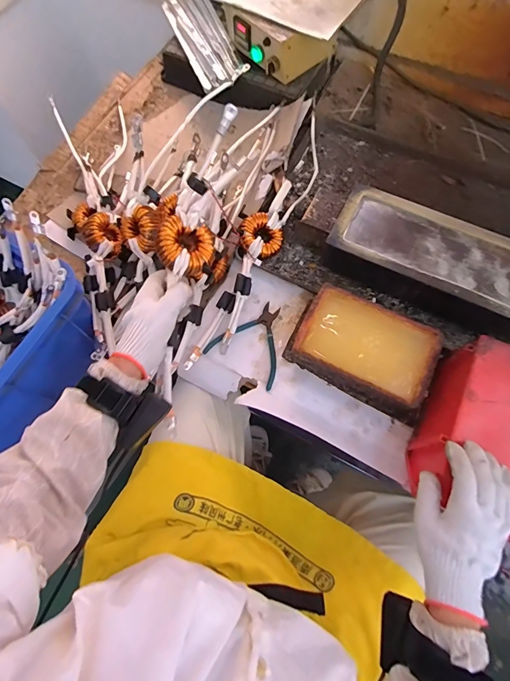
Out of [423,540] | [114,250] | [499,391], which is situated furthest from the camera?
[114,250]

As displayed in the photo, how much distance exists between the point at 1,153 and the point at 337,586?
1.87 metres

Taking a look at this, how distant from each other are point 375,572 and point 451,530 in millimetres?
207

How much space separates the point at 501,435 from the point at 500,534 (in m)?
0.12

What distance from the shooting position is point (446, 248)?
0.59 m

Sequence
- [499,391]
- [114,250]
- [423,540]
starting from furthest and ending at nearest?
[114,250] → [499,391] → [423,540]

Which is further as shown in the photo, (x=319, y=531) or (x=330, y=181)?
(x=330, y=181)

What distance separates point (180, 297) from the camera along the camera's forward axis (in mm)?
467

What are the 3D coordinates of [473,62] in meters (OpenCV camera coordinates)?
(0.483, -0.615, 0.815)

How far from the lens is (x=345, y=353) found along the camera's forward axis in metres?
0.56

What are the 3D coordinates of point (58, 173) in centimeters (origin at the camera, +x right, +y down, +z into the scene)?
(-42.1, -35.6, 78.8)

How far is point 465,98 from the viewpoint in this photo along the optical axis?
2.733ft

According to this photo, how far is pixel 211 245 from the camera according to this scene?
515 mm

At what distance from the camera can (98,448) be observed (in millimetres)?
403

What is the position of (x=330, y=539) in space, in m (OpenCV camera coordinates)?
(0.118, 0.312, 0.578)

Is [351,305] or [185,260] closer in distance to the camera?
[185,260]

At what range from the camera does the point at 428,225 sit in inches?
24.27

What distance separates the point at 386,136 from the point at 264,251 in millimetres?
400

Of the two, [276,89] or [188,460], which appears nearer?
[188,460]

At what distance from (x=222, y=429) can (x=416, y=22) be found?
0.93 meters

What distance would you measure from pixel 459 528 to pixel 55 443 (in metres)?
0.43

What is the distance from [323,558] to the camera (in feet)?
1.85

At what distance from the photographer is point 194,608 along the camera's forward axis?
0.24 meters
